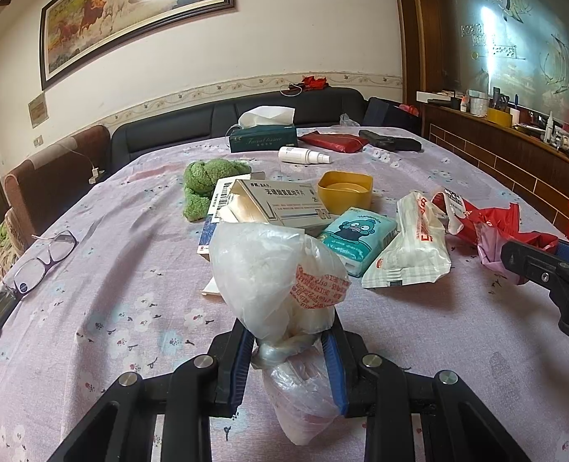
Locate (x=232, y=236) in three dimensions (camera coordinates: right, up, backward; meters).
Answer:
(-0.020, -0.002, -0.098)

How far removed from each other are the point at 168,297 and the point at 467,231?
0.887 ft

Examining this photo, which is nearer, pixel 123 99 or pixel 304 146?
pixel 304 146

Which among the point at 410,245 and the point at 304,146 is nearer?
the point at 410,245

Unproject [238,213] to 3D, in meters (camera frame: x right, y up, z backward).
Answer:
(-0.034, 0.013, -0.185)

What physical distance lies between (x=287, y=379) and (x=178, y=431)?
53 millimetres

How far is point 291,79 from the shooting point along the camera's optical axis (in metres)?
1.569

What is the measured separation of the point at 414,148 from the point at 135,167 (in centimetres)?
70.4

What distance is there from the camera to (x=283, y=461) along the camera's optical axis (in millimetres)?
87

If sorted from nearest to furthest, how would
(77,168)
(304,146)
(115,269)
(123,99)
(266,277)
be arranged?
(266,277) → (115,269) → (304,146) → (77,168) → (123,99)

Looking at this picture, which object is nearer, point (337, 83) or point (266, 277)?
point (266, 277)

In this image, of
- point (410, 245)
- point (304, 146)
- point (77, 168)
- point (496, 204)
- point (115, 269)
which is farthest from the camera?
point (77, 168)

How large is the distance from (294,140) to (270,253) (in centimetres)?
47.2

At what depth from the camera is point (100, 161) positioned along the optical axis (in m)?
1.491

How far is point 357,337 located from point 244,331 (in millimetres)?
44

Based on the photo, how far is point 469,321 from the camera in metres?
0.145

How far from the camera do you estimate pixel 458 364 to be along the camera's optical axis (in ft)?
0.390

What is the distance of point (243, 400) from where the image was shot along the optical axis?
4.66 inches

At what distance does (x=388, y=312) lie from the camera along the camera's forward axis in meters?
0.165

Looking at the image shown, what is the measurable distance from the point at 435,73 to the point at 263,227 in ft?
5.199

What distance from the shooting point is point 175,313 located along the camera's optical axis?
17.7 cm

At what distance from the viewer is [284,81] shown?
1582mm

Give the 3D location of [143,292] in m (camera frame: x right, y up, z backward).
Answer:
(-0.127, -0.053, -0.198)
